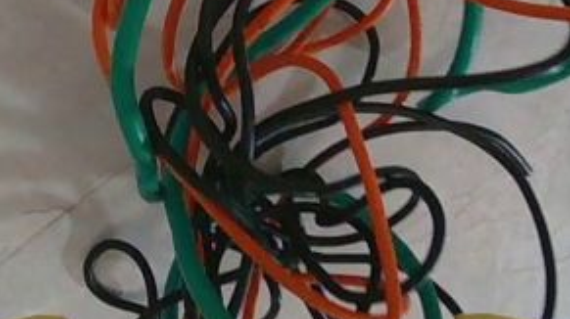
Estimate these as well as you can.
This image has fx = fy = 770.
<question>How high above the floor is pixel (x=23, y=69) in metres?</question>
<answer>0.000</answer>
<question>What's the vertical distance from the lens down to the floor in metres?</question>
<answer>0.124</answer>
